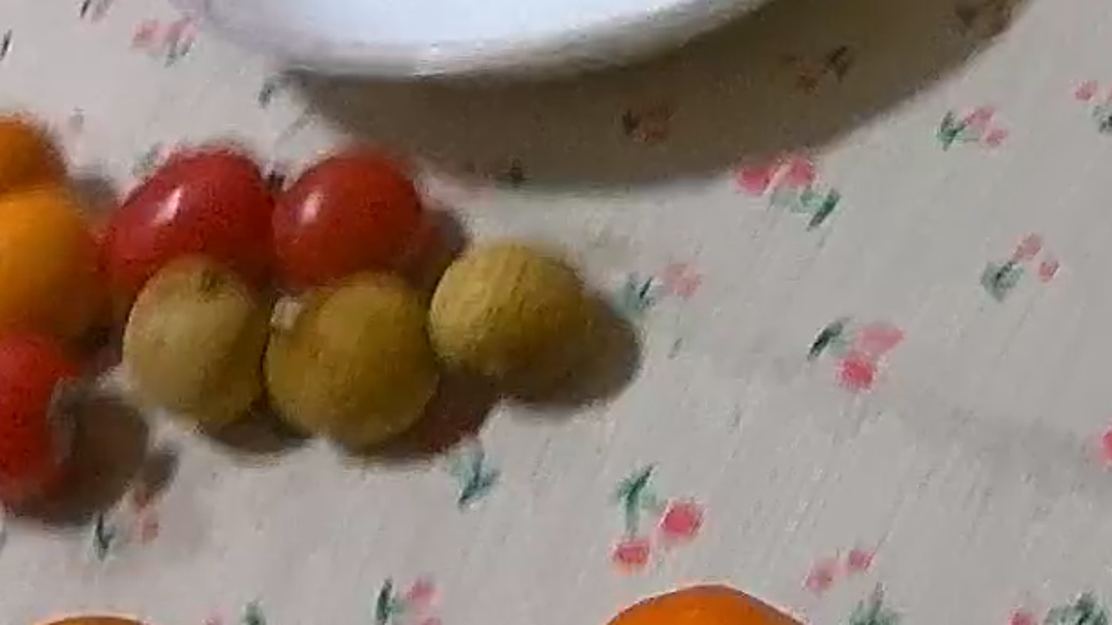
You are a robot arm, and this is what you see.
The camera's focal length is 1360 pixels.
The dull yellow-green round fruit at 347,367 less wide than 4.6 centimetres? (Y/N)
Answer:
Y
